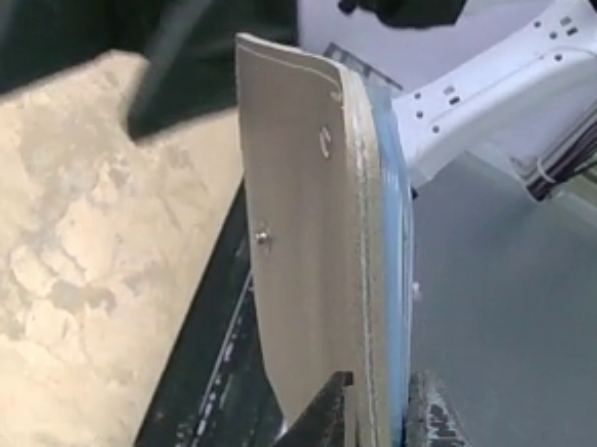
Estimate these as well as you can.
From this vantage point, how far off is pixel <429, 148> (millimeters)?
~618 millimeters

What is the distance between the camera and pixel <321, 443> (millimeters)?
~103 millimeters

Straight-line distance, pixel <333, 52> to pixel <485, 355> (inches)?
~16.0 inches

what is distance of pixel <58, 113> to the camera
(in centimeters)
~72.3 centimeters

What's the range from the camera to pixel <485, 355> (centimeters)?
~77.4 centimeters

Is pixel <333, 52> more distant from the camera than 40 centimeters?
yes

